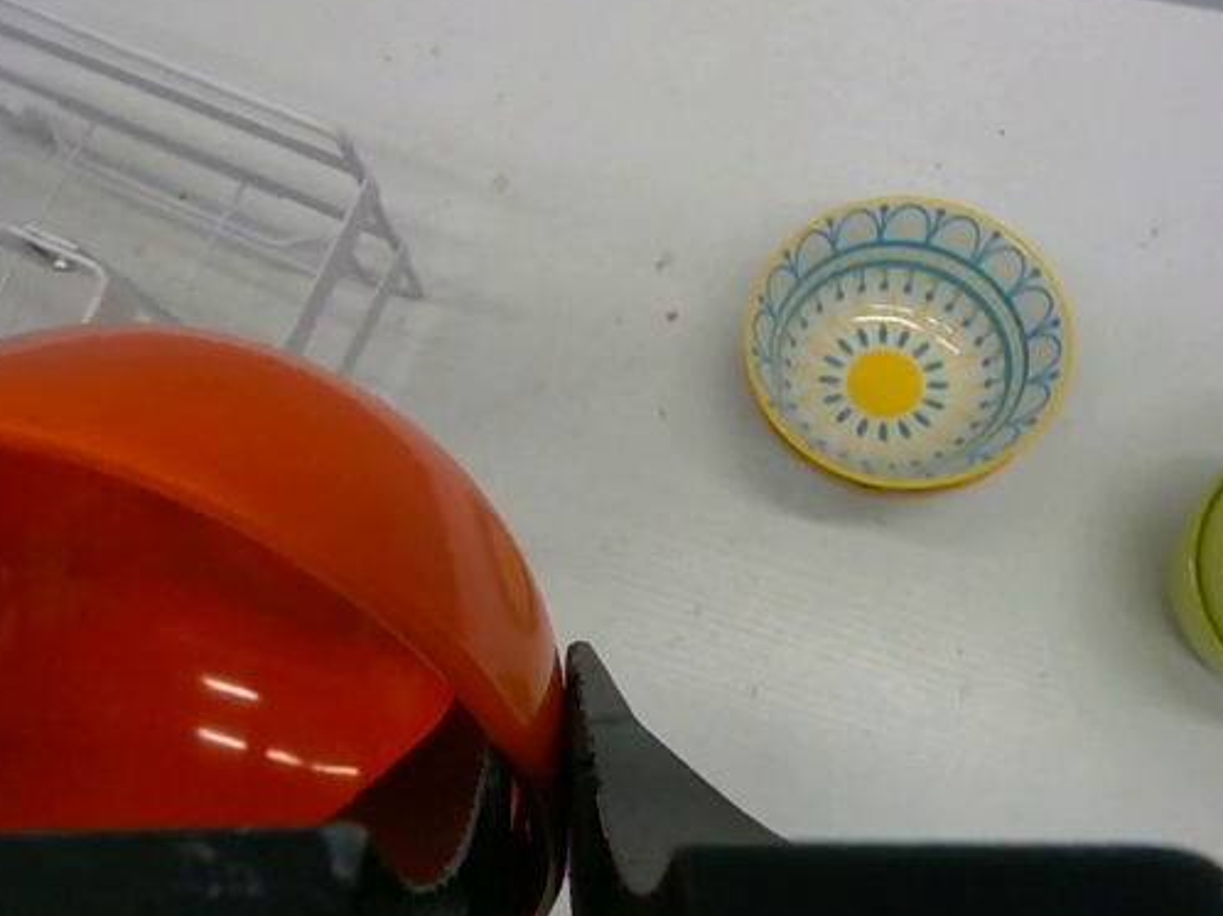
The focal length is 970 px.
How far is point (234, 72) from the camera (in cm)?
49.6
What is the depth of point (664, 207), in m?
0.459
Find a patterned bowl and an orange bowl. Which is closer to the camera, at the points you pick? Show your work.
Patterned bowl: pixel (907, 322), depth: about 41.6 cm
Orange bowl: pixel (136, 575), depth: about 16.5 cm
Depths: 16.5 < 41.6
Closer: orange bowl
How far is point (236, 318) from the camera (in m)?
0.472
